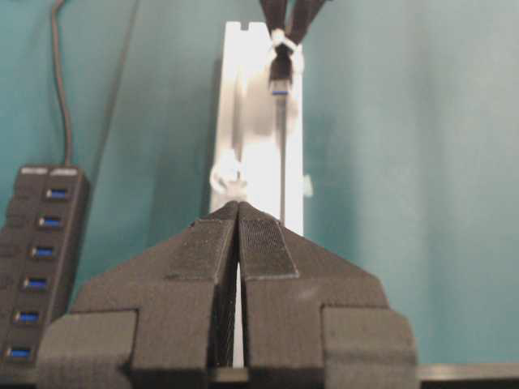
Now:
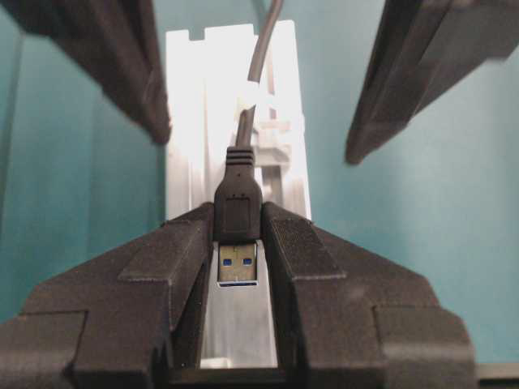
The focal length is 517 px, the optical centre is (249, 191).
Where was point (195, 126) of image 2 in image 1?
[238, 73]
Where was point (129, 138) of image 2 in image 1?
[194, 81]
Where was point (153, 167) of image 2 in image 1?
[208, 98]
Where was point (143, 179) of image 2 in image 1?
[201, 103]
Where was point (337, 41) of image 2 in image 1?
[325, 45]
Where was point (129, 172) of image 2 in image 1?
[193, 99]
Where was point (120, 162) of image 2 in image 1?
[188, 93]
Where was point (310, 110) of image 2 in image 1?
[305, 78]
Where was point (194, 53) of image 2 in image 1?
[241, 37]
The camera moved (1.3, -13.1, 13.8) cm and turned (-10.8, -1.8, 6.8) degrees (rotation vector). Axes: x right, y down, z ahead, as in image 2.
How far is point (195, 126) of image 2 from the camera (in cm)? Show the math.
Match in image 1: (238, 73)
Lens distortion: small
Corrected for the turn = (238, 73) rotated by (10.8, 1.8, -6.8) degrees = (233, -34)
Shift in y = -34 − 126 = -160 px
Pixels from centre = -34 − 191 = -225 px
Depth = (focal length × move down − pixels from centre × move ahead) ÷ shift = (517 × (-13.1) − (-225) × 13.8) ÷ (-160) = (-6772.7 − (-3105)) ÷ (-160) = -3667.7 ÷ (-160) = 22.9 cm
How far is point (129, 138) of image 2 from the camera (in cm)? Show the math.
Match in image 1: (194, 81)
Lens distortion: small
Corrected for the turn = (194, 81) rotated by (10.8, 1.8, -6.8) degrees = (188, -19)
Shift in y = -19 − 138 = -157 px
Pixels from centre = -19 − 191 = -210 px
Depth = (focal length × move down − pixels from centre × move ahead) ÷ shift = (517 × (-13.1) − (-210) × 13.8) ÷ (-157) = (-6772.7 − (-2898)) ÷ (-157) = -3874.7 ÷ (-157) = 24.7 cm
